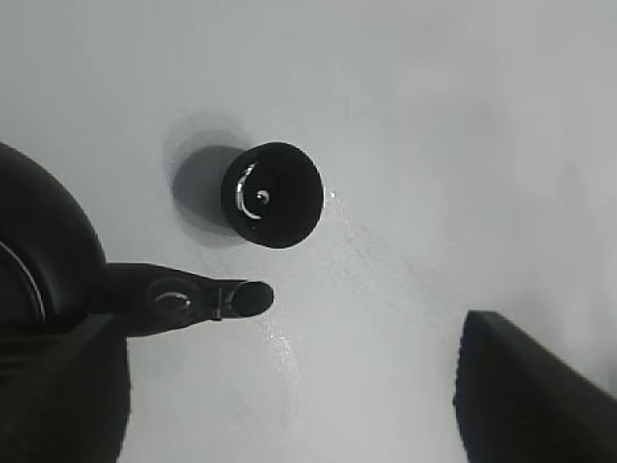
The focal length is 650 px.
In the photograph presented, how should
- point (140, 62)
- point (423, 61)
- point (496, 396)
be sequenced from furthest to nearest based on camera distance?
point (423, 61), point (140, 62), point (496, 396)

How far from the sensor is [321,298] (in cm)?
36.3

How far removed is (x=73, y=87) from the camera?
0.295m

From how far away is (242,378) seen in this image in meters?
0.337

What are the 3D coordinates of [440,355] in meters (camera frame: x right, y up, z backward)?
(0.080, -0.075, -0.406)

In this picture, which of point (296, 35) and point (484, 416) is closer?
point (484, 416)

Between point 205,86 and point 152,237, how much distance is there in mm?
82

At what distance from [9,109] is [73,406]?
0.733ft

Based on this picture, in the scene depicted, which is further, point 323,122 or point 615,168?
point 615,168

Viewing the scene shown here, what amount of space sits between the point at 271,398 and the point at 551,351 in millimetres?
214

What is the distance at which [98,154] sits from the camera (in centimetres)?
30.0

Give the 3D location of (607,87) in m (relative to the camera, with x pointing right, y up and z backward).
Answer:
(0.222, 0.107, -0.490)

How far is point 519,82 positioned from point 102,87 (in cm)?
28.2

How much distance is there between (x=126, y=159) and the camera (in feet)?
1.009

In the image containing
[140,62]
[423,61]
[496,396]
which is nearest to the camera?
[496,396]

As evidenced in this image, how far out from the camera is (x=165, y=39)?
1.044ft

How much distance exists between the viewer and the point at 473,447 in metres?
0.118

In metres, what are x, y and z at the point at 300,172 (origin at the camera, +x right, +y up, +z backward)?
(-0.004, 0.029, -0.325)

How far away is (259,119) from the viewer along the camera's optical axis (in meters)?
0.344

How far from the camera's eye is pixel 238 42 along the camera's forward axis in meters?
0.339

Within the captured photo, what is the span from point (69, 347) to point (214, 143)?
23.8cm

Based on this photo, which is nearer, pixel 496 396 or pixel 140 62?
pixel 496 396

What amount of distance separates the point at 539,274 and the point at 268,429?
0.716 feet
